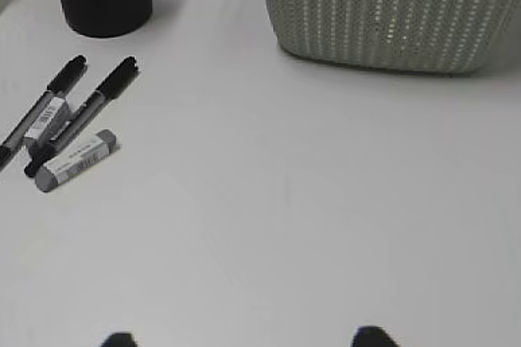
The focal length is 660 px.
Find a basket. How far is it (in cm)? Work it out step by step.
Pixel: (405, 8)
Edges: (268, 10), (516, 10)
Span in the image = 516 - 268 = 248 px
Real span ≈ 17.1 cm
Depth = focal length × real span / span in the image = 660 × 17.1 / 248 = 45.5 cm
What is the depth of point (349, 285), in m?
0.385
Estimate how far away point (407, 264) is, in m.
0.393
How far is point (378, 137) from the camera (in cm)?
46.1
